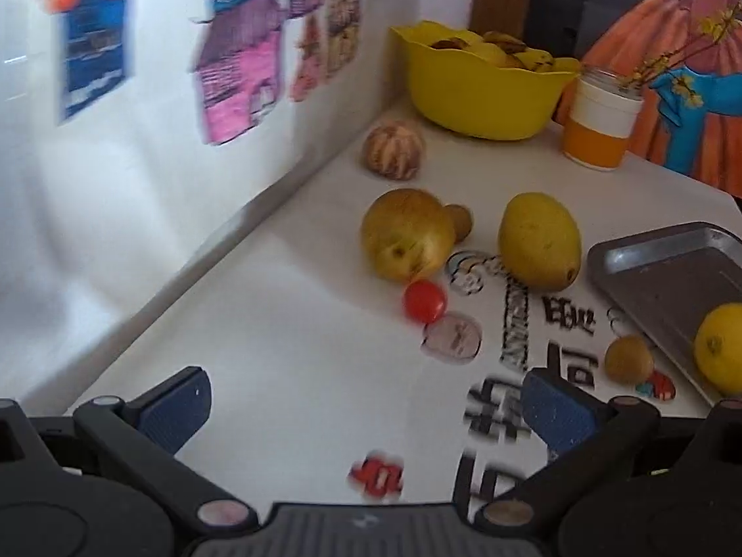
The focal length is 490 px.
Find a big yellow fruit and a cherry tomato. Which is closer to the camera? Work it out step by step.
Big yellow fruit: at (736, 342), depth ≈ 20.9 cm
Cherry tomato: at (422, 300), depth ≈ 25.1 cm
Compare the depths: 20.9 < 25.1
Answer: big yellow fruit
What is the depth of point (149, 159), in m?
0.185
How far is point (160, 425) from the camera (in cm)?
10.1
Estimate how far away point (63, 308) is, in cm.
16.0
